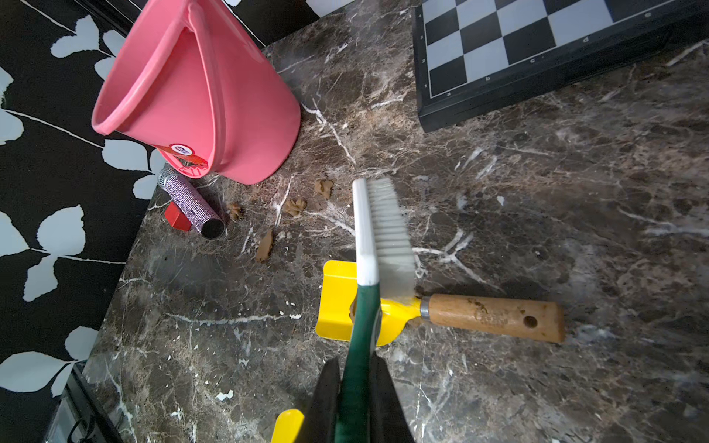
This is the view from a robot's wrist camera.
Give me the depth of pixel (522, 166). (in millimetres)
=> Roughly 207 millimetres
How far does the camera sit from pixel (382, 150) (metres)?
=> Roughly 0.287 metres
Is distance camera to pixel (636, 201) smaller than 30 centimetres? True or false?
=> True
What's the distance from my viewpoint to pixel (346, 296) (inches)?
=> Roughly 9.6 inches
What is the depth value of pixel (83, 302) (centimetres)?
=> Roughly 56.3 centimetres
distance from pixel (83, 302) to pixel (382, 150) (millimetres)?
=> Roughly 743 millimetres
